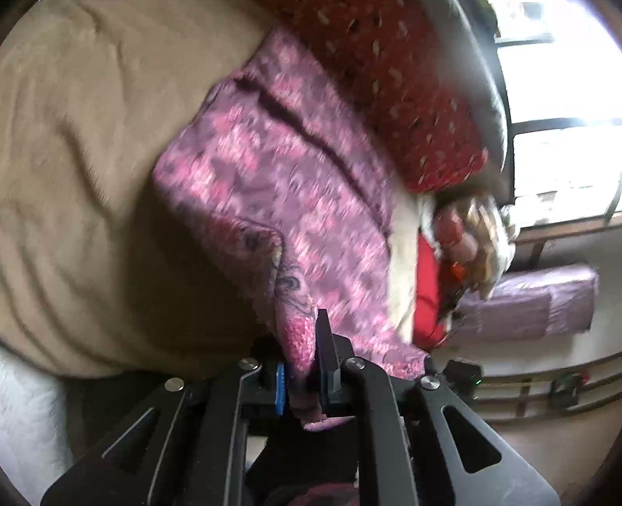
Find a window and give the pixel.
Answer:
(565, 105)

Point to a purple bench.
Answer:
(530, 302)

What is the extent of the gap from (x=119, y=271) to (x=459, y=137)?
0.786 metres

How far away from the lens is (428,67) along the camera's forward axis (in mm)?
391

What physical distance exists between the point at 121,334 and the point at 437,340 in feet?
4.063

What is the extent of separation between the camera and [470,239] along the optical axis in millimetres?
942

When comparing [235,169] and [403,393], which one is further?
[235,169]

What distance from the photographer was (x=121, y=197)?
134 mm

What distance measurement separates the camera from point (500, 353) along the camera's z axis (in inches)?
62.63

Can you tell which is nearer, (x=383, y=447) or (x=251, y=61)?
(x=383, y=447)

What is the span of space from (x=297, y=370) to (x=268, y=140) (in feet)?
0.810

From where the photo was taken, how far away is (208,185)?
189 millimetres

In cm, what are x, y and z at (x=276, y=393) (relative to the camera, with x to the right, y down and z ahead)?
(-1.0, 4.4, 6.6)

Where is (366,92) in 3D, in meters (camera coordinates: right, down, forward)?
(0.142, -0.400, 0.502)

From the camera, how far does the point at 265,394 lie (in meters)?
0.066

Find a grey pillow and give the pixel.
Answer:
[483,85]

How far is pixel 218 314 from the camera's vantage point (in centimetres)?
18.2

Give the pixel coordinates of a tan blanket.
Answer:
(84, 144)

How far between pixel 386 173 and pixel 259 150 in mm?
400

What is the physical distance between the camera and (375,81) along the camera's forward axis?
1.528 ft

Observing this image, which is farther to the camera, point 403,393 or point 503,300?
point 503,300
